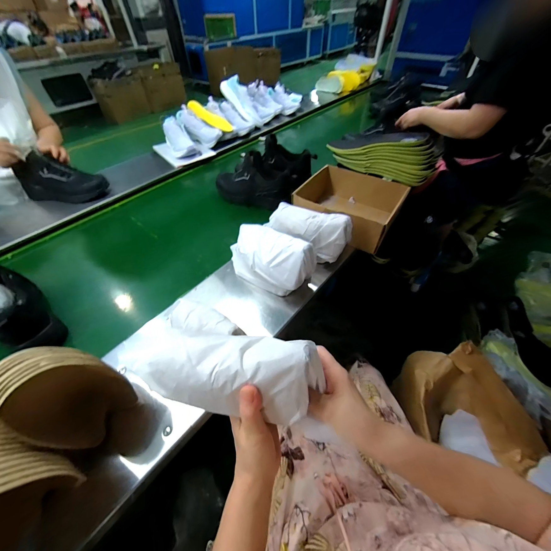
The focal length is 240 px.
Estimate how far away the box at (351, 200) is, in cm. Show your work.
Edge pixels: (294, 191), (382, 240)
Physical size parallel to the image plane ≈ 30.0 cm
Apparent size = √((382 − 294)² + (240 − 191)²) = 101 px
Distance from the camera = focal length × physical size / apparent size = 240 × 30.0 / 101 = 71.3 cm
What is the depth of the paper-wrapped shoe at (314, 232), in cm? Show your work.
Edge pixels: (280, 203), (344, 249)
Physical size parallel to the image plane ≈ 20.1 cm
Apparent size = √((344 − 280)² + (249 − 203)²) = 79 px
Distance from the camera = focal length × physical size / apparent size = 240 × 20.1 / 79 = 61.1 cm
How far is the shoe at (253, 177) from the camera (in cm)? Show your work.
Edge pixels: (215, 180), (291, 180)
Physical size parallel to the image plane ≈ 25.6 cm
Apparent size = 291 − 215 = 76 px
Distance from the camera = focal length × physical size / apparent size = 240 × 25.6 / 76 = 80.8 cm
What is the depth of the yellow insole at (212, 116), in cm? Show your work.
Edge pixels: (186, 103), (232, 131)
Physical size parallel to the image plane ≈ 24.4 cm
Apparent size = √((232 − 186)² + (131 − 103)²) = 54 px
Distance from the camera = focal length × physical size / apparent size = 240 × 24.4 / 54 = 108.4 cm
